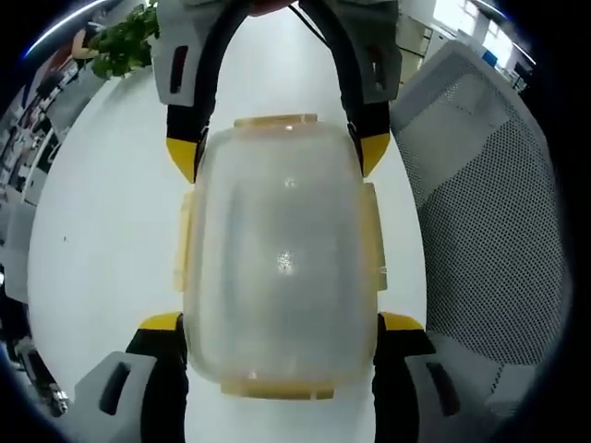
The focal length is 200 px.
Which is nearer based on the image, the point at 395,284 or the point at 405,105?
the point at 395,284

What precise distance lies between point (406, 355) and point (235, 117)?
0.287 meters

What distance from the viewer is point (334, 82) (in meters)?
0.247

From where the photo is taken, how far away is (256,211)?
14.3 centimetres

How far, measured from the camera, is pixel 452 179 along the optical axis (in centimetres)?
16.8

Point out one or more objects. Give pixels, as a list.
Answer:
- clear plastic container [282, 258]
- white table [102, 231]
- grey mesh chair [489, 231]
- green plant [125, 41]

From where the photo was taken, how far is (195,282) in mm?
121

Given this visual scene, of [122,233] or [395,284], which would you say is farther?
[122,233]

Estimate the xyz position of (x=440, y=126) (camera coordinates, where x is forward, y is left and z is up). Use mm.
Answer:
(166, -190, 121)

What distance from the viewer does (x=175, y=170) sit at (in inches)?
8.02

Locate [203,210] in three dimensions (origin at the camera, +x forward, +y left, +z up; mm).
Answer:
(137, 64, 10)

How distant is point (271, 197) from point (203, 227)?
5.6 centimetres

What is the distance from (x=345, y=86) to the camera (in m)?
0.084

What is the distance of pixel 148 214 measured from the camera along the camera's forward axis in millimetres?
187

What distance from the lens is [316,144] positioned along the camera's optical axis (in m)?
0.155

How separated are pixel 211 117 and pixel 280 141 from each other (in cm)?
14.8

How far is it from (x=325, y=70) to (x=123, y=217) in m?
0.392
